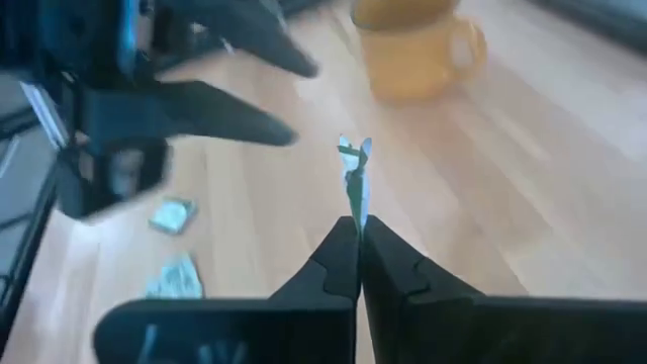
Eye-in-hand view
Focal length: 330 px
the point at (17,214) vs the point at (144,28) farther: The point at (17,214).
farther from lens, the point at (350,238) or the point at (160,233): The point at (160,233).
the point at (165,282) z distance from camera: 12.5in.
